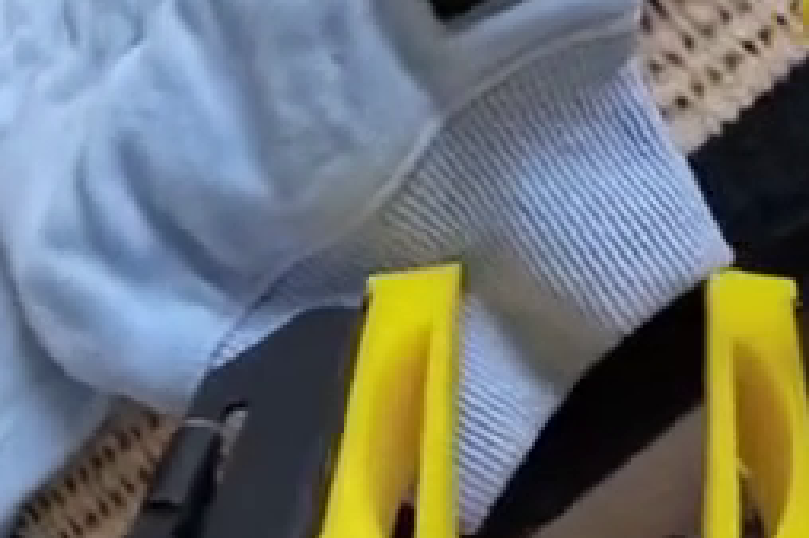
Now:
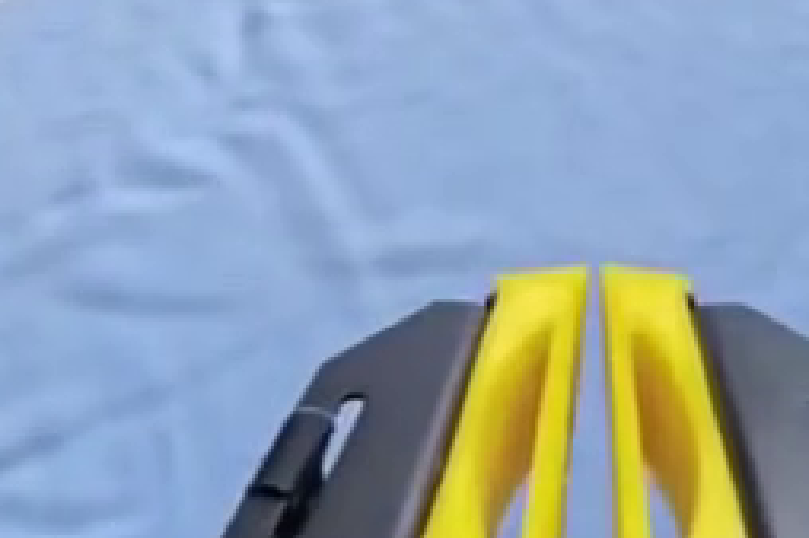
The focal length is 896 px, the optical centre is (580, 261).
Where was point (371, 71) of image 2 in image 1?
out of view
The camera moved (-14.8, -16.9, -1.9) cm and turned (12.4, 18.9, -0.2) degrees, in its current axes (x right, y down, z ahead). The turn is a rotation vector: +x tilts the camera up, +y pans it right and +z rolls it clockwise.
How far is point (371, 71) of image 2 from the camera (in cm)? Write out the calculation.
In image 1: out of view, so can't triangulate
Depth by eye: about 38.2 cm
